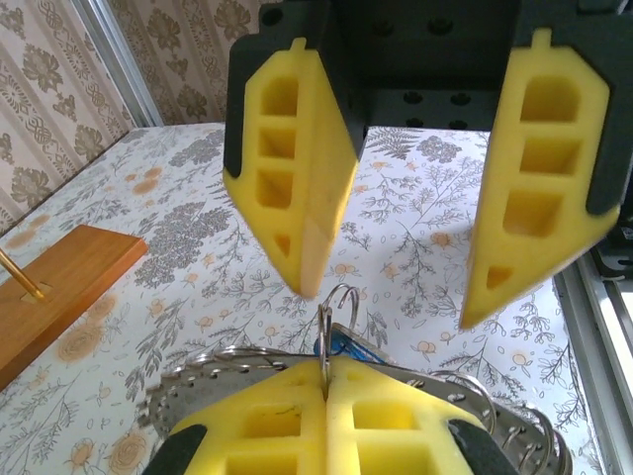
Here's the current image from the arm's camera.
Operator: In terms of distance to the camera, which is greater: the spot at 515,203 or the spot at 151,76?
A: the spot at 515,203 B: the spot at 151,76
Robot: B
Operator: Tell me how far it is between the spot at 252,220 and the spot at 402,318.
A: 539 mm B: 256 mm
Robot: B
Operator: which is nearer, the spot at 126,405 or the spot at 252,220
A: the spot at 126,405 B: the spot at 252,220
Robot: B
